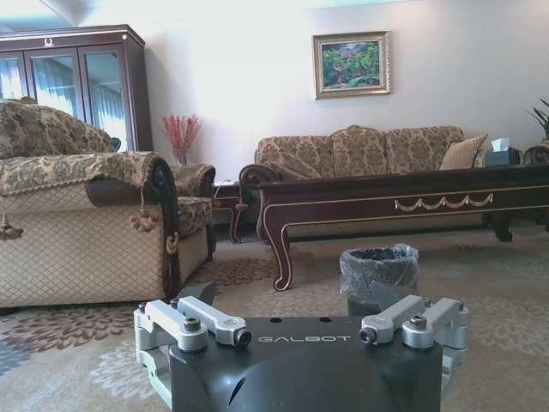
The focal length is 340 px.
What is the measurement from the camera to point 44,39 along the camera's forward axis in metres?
3.069

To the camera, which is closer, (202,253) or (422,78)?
(202,253)

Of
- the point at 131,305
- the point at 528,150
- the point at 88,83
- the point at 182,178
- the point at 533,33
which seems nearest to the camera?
the point at 131,305

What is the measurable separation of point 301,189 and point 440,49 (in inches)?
116.52

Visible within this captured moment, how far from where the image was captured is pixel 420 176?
1.420m

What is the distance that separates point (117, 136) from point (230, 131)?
1099 mm

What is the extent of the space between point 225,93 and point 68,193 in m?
2.562

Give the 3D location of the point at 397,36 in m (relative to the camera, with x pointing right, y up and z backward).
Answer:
(1.259, 1.794, -3.437)

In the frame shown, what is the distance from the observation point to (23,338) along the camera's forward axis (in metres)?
1.205

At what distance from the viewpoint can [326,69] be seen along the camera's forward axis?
3468mm

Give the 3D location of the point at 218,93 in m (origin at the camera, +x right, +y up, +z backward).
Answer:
(-0.593, 1.229, -3.511)

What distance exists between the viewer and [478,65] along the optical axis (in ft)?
11.306

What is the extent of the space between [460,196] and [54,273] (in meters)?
1.773

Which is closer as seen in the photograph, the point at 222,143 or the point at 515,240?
the point at 515,240

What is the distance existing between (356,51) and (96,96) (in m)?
2.600

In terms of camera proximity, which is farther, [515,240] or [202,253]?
[515,240]

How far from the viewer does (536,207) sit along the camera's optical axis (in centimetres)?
149.0

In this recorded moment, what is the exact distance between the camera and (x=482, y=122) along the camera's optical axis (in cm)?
348.8

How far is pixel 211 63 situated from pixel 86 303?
277.7 centimetres

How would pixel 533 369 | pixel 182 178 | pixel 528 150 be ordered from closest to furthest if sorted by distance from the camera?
pixel 533 369 < pixel 182 178 < pixel 528 150

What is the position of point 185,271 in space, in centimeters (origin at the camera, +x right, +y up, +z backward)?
(-44.0, -29.8, -165.9)

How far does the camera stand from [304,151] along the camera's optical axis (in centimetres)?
324.4

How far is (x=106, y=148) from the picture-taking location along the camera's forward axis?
2.105 metres
